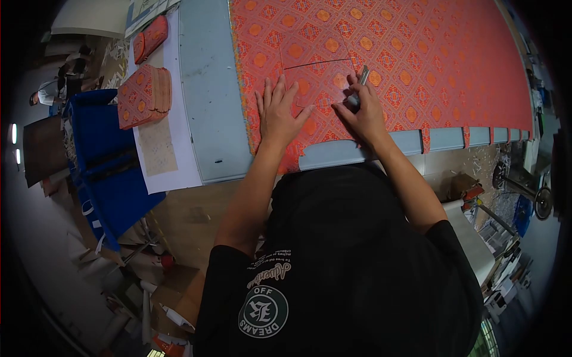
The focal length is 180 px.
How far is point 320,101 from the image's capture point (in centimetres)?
41.2

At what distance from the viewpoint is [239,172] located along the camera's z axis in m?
0.51

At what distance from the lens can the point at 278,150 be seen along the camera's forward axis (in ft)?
1.34

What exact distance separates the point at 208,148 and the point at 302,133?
0.889 feet

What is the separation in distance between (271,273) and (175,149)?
1.672 ft

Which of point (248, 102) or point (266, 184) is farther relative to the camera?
point (248, 102)

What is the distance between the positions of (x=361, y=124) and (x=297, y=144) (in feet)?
0.54

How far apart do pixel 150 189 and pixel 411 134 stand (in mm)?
926

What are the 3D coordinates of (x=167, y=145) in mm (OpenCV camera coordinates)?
(-403, -102, 522)

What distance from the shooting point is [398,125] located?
397 millimetres

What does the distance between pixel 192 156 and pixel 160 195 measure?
1.65 meters

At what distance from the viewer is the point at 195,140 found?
19.34 inches

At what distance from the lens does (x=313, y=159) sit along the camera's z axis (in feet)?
1.49

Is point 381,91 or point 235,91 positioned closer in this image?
point 381,91

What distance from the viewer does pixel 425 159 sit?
47.70 inches

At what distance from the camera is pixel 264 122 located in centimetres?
41.2

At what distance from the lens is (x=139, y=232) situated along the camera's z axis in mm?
1755

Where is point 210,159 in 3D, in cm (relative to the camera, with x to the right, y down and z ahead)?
(-22.0, -4.7, 50.1)

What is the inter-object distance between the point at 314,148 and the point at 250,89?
22.2 cm

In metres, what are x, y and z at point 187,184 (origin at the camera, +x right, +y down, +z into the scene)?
(-0.326, 0.028, 0.545)

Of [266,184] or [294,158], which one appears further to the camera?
[294,158]
